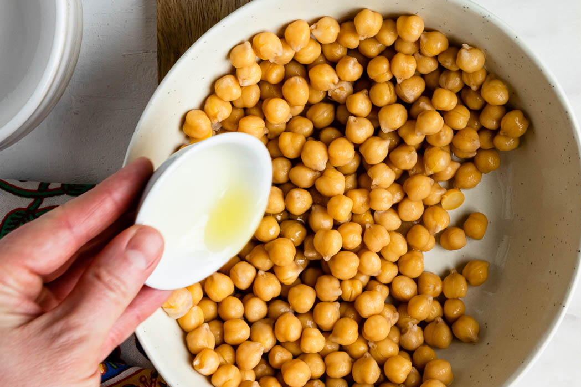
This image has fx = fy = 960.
Input: Camera distance of the spot at (440, 80) (centimetres)?
Output: Close to 43.1 centimeters.
Input: what depth is the pile of chickpeas at
Use centimetres.
Output: It's roughly 43.9 centimeters from the lens.
Input: What's the range from the camera to the white marble board at (577, 70) (centimetres)?
Output: Its depth is about 44.8 centimeters.
Input: What's the distance between the white marble board at (577, 70) and the pile of chickpeas at (349, 221) (centimetres)?
Output: approx 12.8 centimeters
Input: How far is the olive oil in dish from where the picture was taken (centimetres)?
Output: The olive oil in dish sits about 40.3 centimeters away.
